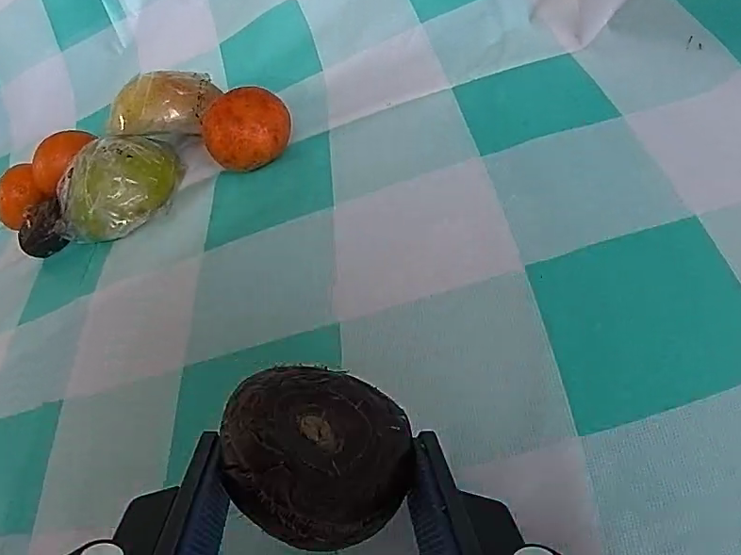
<question>Judging by the image, how wide do you think the dark brown round fruit seen at (316,449) is?
[A] 3.8 centimeters [B] 1.8 centimeters</question>
<answer>A</answer>
<question>Could you tell me whether the orange seen at (248,126) would fit into a gap 9 centimeters wide?
[A] Yes [B] No</question>
<answer>A</answer>
<question>Which sits closer to the camera, the dark brown round fruit seen at (316,449) or the cloth seen at (662,41), in this frame?
[A] the dark brown round fruit [B] the cloth</question>
<answer>A</answer>
